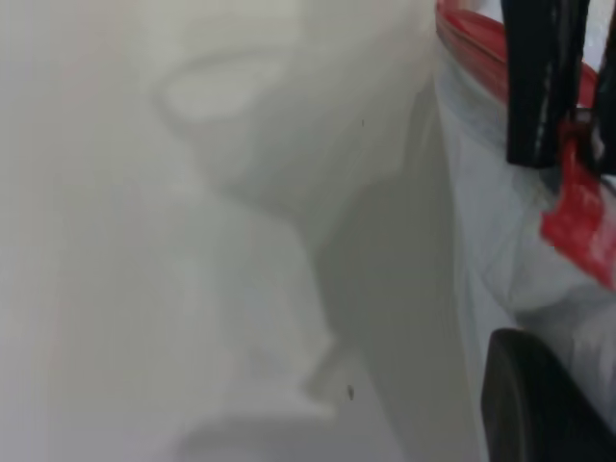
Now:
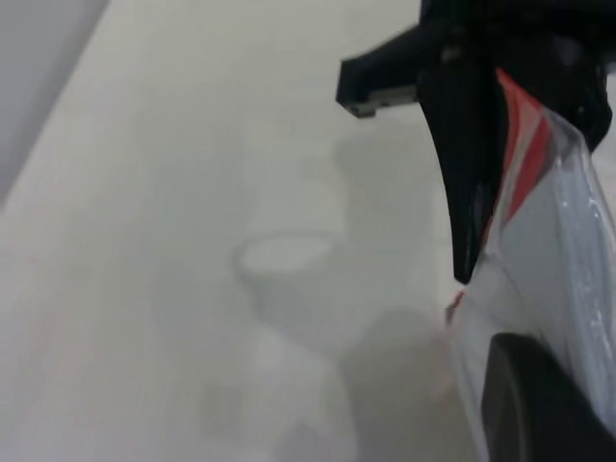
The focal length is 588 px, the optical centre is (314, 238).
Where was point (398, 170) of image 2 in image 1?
out of view
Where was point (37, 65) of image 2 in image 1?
out of view
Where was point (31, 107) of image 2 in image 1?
out of view
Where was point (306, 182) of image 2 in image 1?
out of view
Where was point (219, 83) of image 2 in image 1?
out of view
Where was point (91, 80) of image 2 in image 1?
out of view
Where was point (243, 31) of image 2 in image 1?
out of view
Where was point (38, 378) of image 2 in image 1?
out of view
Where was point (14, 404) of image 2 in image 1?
out of view
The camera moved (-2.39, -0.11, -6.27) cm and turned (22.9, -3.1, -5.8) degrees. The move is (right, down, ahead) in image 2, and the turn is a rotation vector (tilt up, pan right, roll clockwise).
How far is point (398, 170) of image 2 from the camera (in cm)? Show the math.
Same point in image 1: out of view, so can't triangulate
Estimated depth: about 38.1 cm
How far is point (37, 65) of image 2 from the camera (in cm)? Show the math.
Same point in image 1: out of view, so can't triangulate
Estimated depth: about 46.4 cm
